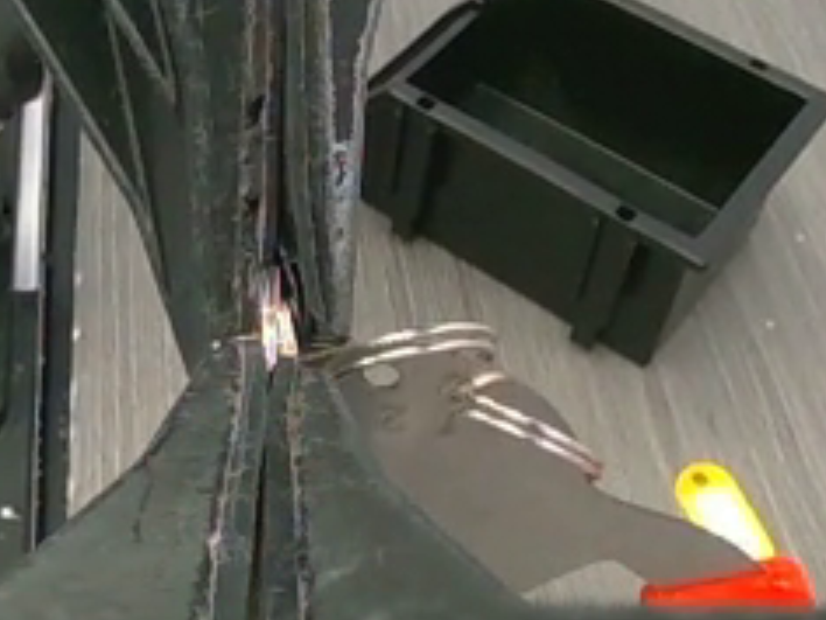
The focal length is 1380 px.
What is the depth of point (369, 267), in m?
0.574
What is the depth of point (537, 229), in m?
0.529
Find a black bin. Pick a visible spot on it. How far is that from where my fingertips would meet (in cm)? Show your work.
Where the fingertips would meet: pixel (262, 392), depth ≈ 14.9 cm
Black bin: pixel (600, 141), depth ≈ 62.8 cm
Ahead = object depth - fingertip depth = 62.8 - 14.9 = 47.9 cm
Right of the fingertips ≈ 14.5 cm
Down from the fingertips ≈ -5.6 cm
Total distance = √(ahead² + right² + down²) = √(47.9² + 14.5² + (-5.6)²) = 50.4 cm
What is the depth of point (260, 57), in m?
0.171
